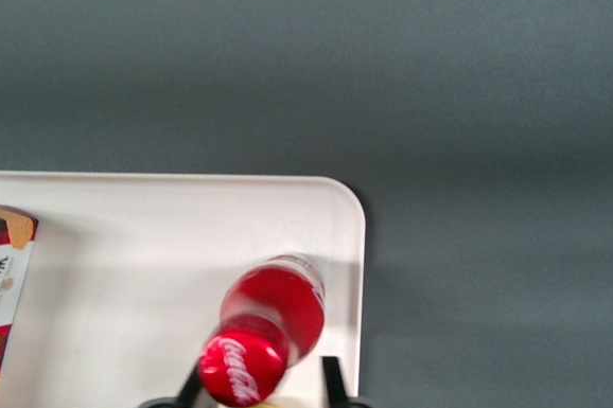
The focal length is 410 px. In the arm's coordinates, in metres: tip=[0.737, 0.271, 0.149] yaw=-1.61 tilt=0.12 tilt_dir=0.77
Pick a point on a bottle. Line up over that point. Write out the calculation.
Bottle: at (270, 319)
Where the gripper would land: (263, 378)
Offset right in the image ≈ 0.004 m
Offset up in the image ≈ 0.024 m
Image right, in the arm's axes = (cos(yaw), sin(yaw)) = (cos(-1.61), sin(-1.61)) = (-0.039, -0.999)
Image up, in the arm's axes = (-sin(yaw), cos(yaw)) = (0.999, -0.039)
Move = offset right × image right + offset up × image up = 0.004 × (-0.039, -0.999) + 0.024 × (0.999, -0.039) = (0.024, -0.005) m
Goal = tip + move = (0.737, 0.271) + (0.024, -0.005) = (0.761, 0.266) m
Distance to move = √(0.024² + (-0.005)²) = 0.025 m
Lined up to begin with (within 0.02 m)? 0.025 ≥ 0.02, so no
